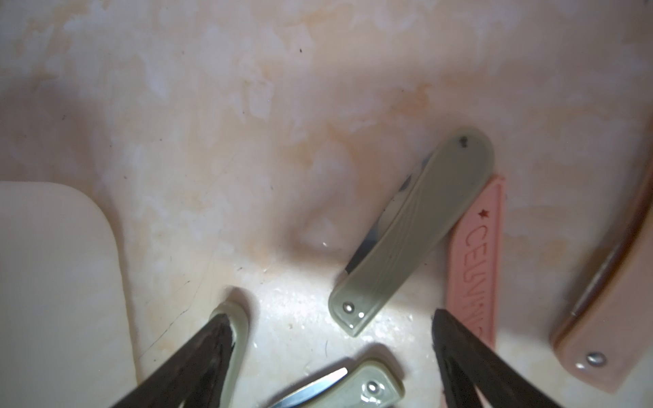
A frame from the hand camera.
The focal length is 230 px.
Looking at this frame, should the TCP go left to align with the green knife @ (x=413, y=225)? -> no
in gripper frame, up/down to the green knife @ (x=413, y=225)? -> 3.3 centimeters up
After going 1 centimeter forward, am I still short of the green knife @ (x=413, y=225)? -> yes
